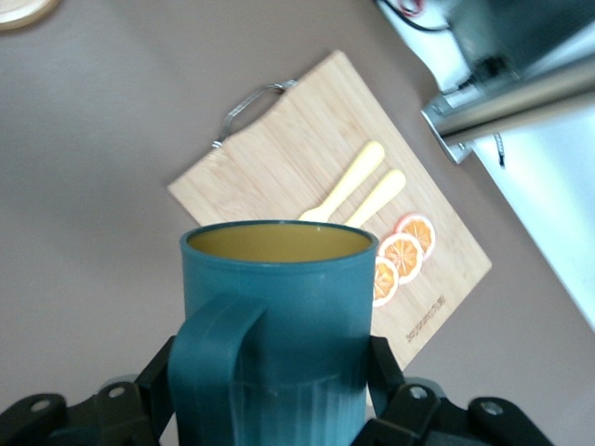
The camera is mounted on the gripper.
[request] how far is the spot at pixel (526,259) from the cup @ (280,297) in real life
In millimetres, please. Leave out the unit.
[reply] 514
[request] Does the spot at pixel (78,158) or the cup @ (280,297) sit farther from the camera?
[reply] spot at pixel (78,158)
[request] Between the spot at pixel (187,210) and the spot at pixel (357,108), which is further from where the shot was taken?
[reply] spot at pixel (357,108)
